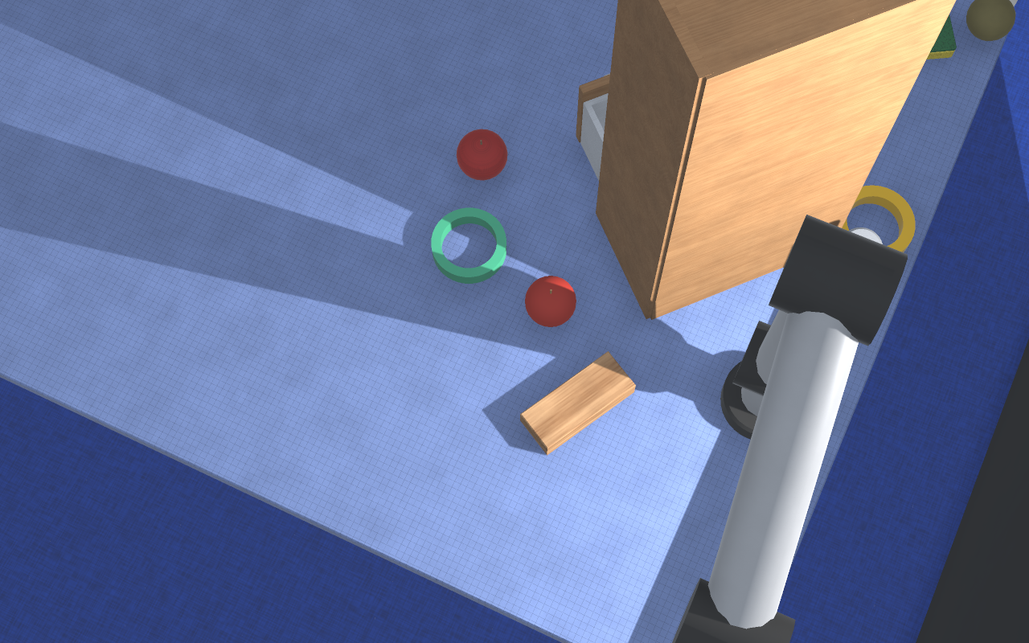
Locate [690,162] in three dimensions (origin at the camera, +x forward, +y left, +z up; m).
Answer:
(1.522, -0.183, 0.165)

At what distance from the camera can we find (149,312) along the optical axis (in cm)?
197.8

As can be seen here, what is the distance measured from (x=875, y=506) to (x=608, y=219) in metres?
1.091

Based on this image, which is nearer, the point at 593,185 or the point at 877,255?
the point at 877,255

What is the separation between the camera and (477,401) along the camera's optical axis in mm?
1931

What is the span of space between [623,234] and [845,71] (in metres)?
0.495

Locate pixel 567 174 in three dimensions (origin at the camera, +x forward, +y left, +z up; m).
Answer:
(2.042, -0.074, 0.204)

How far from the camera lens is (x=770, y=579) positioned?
1.267 metres

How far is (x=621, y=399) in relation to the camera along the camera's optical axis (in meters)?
1.918

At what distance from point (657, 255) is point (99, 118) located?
33.40 inches

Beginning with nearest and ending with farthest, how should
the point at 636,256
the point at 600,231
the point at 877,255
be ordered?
the point at 877,255, the point at 636,256, the point at 600,231

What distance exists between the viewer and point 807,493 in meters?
1.259

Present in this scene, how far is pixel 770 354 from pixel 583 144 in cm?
55.9

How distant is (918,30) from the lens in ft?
4.748

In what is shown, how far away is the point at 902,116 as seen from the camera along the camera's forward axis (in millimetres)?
2068

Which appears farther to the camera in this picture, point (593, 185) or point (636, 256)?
point (593, 185)

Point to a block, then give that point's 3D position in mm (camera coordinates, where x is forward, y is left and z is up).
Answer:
[577, 403], at (1894, -82, -105)

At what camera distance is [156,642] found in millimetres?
2691
